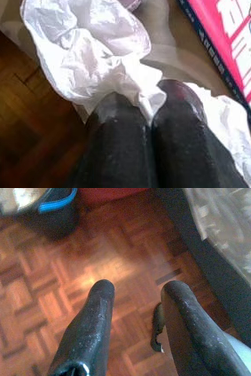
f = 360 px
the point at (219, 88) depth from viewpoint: 21.7 cm
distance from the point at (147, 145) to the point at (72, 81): 4.0 cm
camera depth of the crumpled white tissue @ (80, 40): 10.1 cm
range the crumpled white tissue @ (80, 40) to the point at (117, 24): 1.7 cm
